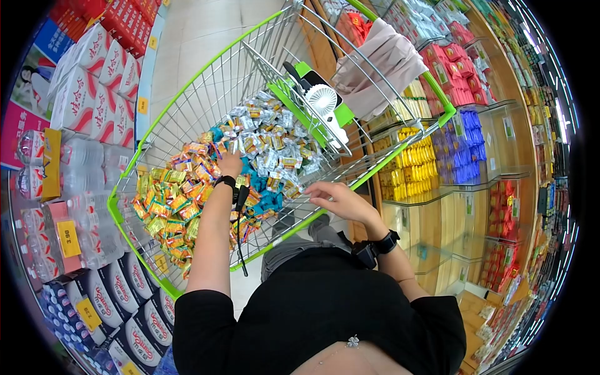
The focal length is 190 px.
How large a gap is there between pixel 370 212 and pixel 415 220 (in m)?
0.686

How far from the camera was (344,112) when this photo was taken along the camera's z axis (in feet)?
1.897

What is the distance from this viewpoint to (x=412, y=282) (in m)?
0.285

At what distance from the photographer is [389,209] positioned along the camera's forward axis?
0.767 metres

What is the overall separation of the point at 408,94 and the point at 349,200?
61.9cm

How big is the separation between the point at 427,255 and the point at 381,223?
0.714 meters

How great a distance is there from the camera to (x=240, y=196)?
1.588ft

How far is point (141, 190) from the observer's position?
50.3cm

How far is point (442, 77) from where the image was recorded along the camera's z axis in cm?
48.0

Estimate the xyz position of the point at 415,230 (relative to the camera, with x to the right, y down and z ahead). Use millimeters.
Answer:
(629, 259, 789)

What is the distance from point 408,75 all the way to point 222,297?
2.143 feet

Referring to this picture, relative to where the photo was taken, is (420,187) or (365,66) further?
(420,187)

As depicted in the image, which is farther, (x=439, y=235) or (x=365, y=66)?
(x=439, y=235)

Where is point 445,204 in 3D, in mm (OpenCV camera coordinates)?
(665, 113, 622)

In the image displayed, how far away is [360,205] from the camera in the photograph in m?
0.332

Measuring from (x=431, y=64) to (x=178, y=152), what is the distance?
1.046m

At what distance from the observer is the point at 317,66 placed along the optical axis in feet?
3.742

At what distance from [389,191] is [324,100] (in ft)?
1.594

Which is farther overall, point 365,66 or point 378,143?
point 378,143

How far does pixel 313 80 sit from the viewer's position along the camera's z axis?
541mm

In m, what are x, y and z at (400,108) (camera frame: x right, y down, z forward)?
(0.403, -0.255, 0.589)
